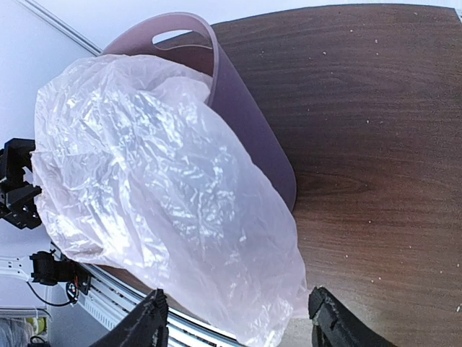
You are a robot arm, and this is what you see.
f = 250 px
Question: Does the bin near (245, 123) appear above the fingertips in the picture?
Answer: yes

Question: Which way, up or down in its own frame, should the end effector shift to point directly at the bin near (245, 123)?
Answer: up

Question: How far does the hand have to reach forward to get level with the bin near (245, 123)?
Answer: 12.1 cm

